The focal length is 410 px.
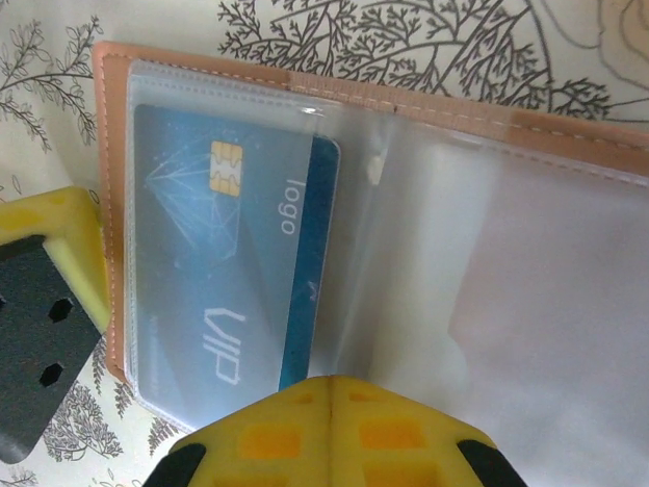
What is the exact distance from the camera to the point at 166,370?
0.11 metres

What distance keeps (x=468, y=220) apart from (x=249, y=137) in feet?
0.16

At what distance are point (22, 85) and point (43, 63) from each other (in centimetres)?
1.4

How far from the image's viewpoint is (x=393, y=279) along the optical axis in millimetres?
85

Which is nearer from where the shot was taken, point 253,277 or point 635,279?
point 635,279

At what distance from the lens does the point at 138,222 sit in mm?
106

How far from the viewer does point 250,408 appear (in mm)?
75

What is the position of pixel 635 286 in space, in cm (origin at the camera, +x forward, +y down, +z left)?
(6.6, 0.7, -5.2)

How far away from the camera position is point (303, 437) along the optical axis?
0.219 feet

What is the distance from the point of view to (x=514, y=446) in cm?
8.3

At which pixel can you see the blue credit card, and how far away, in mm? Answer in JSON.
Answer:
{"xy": [230, 275], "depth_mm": 96}

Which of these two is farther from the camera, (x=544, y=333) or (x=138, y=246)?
(x=138, y=246)

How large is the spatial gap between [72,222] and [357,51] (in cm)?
8.1

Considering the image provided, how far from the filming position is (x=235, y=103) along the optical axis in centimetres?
8.6

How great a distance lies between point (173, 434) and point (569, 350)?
12.5cm

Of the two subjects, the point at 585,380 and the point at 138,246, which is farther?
the point at 138,246

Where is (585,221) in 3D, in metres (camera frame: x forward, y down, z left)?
(0.068, -0.004, -0.044)

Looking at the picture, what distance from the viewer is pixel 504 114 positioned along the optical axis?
0.231 ft
